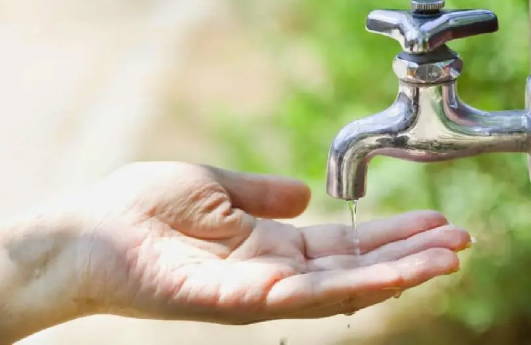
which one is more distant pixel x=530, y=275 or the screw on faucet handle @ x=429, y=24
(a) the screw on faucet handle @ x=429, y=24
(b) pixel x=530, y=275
(b)
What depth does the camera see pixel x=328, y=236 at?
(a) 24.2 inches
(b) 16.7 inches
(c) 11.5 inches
(a)
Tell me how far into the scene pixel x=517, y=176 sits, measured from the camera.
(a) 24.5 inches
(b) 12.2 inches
(a)
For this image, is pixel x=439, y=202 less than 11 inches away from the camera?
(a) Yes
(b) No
(b)
